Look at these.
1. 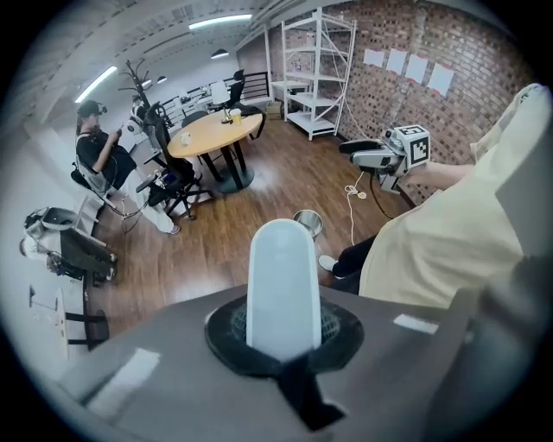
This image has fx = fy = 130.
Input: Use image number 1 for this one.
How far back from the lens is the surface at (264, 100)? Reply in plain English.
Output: The camera is 3.56 m from the surface at (264, 100).
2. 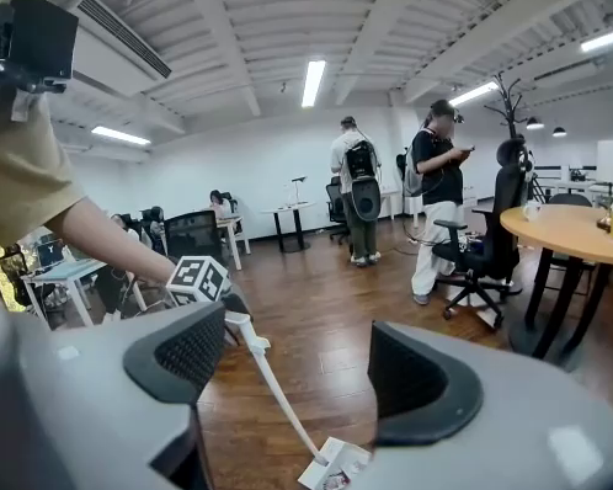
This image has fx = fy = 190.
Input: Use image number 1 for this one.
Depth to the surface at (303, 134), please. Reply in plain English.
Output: I'd say 2.16 m.
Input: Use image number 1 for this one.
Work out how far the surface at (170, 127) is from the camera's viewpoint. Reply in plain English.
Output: Maybe 2.92 m.
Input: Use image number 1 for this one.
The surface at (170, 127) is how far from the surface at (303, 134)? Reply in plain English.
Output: Estimated: 4.11 m.
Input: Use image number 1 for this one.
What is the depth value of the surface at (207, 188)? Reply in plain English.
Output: 1.61 m, roughly.
